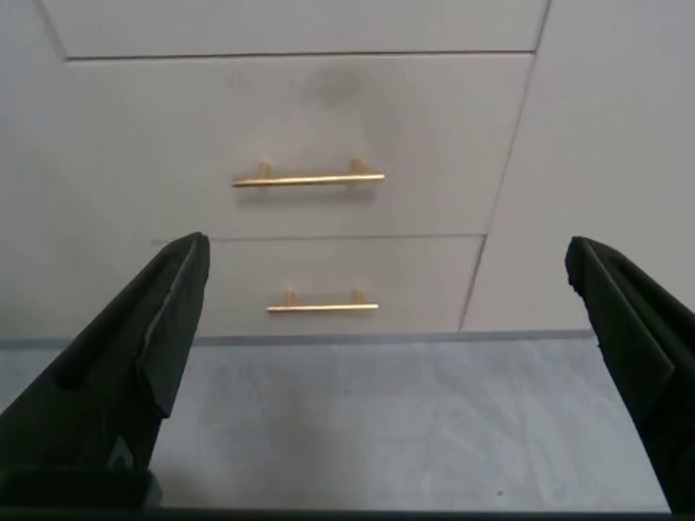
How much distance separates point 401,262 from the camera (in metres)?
0.60

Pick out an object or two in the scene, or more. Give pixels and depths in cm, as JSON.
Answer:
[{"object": "drawers", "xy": [329, 117], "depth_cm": 43.7}]

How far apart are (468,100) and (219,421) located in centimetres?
57.9

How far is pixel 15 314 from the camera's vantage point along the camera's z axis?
2.230ft

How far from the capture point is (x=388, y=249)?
57.7cm

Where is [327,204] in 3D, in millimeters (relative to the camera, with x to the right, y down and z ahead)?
(-21, -61, 521)

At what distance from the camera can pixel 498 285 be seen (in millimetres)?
641

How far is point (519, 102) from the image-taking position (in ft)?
1.40

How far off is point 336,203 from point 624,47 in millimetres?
300

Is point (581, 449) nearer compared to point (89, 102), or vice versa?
point (89, 102)

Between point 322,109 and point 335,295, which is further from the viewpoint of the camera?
point 335,295

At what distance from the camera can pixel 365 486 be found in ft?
2.15

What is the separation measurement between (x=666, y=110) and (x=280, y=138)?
0.37 m

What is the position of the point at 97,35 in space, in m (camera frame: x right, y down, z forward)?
(-0.197, -0.178, 0.376)

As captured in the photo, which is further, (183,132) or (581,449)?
(581,449)

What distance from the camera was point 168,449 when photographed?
0.70m

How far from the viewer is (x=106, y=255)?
583 mm

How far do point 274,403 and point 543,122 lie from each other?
0.55 m
